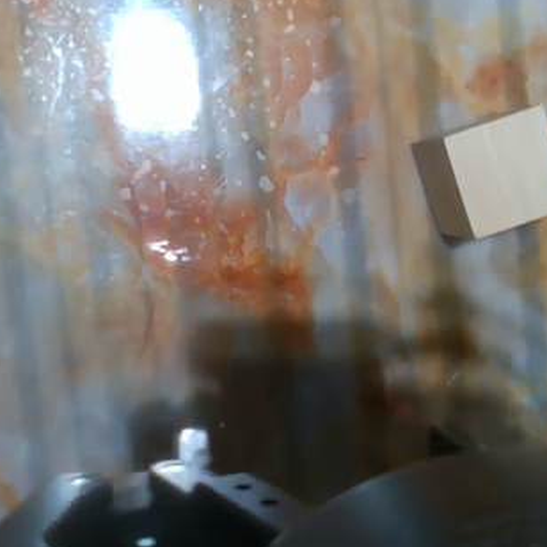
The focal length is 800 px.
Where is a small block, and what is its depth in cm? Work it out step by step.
Position in the image: (494, 173)
Endpoints: (476, 125), (509, 230)
Apparent size = √((509 - 476)² + (230 - 125)²) = 110 px
Real size ≈ 5.1 cm
Distance = focal length × real size / apparent size = 800 × 5.1 / 110 = 37.1 cm
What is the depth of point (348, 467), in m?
0.435
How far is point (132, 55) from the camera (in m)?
0.415
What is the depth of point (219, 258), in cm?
42.5
